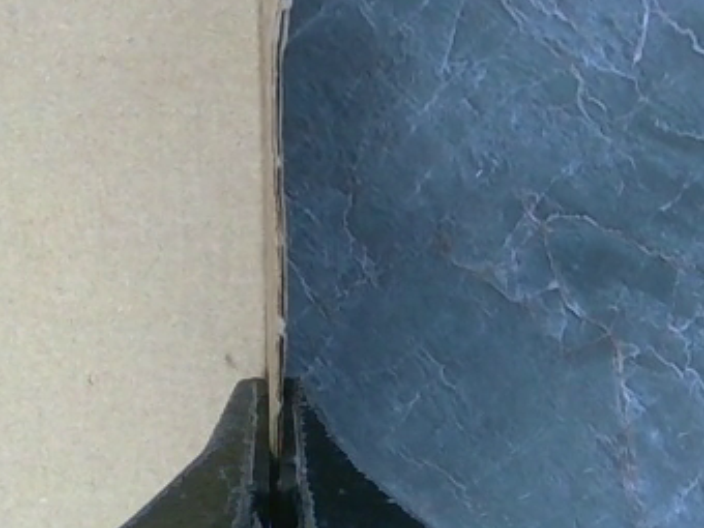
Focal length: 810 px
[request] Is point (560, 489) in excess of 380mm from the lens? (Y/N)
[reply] N
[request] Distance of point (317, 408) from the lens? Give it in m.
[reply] Around 0.183m.
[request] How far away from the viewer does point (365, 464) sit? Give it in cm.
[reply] The depth is 18.7cm.
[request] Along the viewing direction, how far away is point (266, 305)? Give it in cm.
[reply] I'd say 17.1cm.
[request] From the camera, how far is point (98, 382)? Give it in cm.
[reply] 16.9cm from the camera.
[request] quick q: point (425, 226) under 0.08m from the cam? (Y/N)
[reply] N
